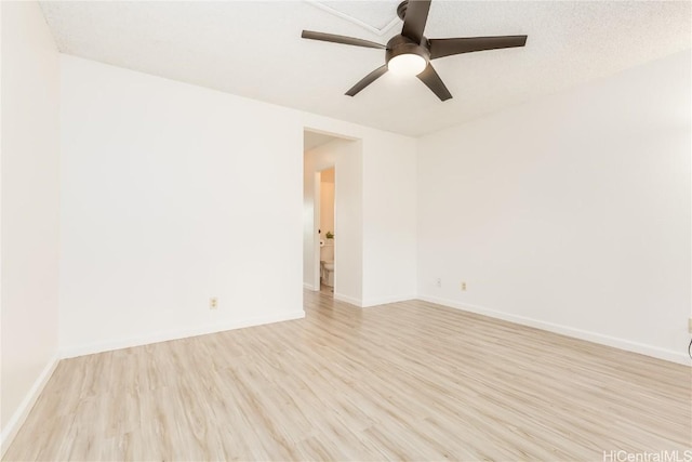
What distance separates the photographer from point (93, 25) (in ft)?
7.36

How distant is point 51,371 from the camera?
2254 millimetres

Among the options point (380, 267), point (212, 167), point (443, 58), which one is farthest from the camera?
point (380, 267)

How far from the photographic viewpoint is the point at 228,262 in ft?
10.9

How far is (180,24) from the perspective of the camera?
222 centimetres

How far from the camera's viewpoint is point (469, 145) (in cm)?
415

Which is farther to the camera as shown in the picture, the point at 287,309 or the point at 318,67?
the point at 287,309

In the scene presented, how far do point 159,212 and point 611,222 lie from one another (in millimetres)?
4168

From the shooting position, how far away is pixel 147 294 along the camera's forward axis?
2.89m

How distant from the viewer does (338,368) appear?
237cm

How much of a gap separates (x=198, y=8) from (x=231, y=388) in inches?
97.9

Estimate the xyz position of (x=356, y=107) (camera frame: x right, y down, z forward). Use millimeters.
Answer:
(120, -1435, 3686)

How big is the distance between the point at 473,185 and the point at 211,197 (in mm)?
3160

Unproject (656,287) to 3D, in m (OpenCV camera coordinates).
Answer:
(2.59, 0.47, 2.63)

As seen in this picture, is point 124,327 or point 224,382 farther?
point 124,327

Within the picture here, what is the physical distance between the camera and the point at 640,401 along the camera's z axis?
6.28 ft

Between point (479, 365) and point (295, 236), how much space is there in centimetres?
233

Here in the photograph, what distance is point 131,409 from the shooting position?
1.82 meters

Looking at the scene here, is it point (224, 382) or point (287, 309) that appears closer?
point (224, 382)

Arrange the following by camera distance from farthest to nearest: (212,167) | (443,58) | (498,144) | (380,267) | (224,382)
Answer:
(380,267) → (498,144) → (212,167) → (443,58) → (224,382)

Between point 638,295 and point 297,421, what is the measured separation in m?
3.00

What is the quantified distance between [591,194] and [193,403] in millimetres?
3711

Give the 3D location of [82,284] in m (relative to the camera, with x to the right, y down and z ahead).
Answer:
(-2.18, 0.44, 2.62)
